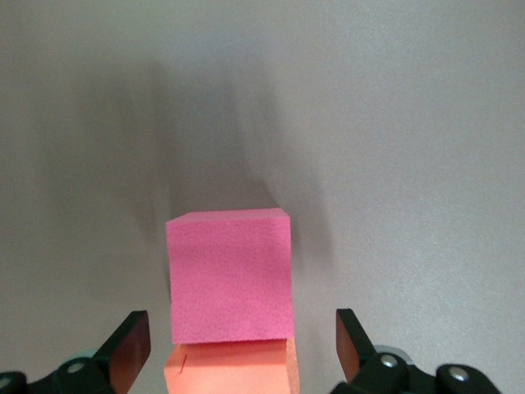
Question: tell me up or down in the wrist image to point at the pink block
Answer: up

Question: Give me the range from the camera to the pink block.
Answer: approx. 6.0 inches

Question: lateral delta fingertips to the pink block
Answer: left: 0.2 inches

